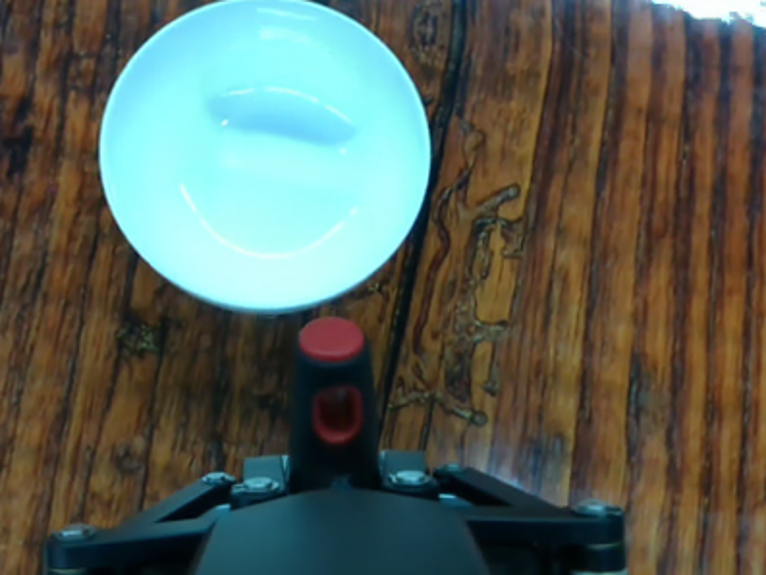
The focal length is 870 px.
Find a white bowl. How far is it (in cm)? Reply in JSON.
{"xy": [265, 134], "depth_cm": 47.3}
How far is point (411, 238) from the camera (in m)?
0.481
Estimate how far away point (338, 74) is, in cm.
45.0
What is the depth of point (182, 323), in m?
0.462
